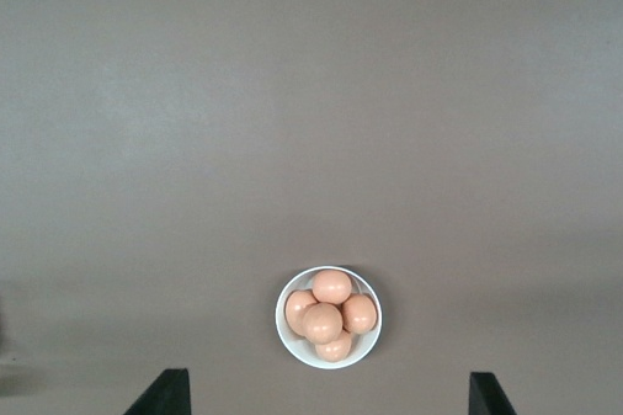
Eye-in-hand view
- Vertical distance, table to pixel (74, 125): 0.00 meters
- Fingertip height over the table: 0.40 meters
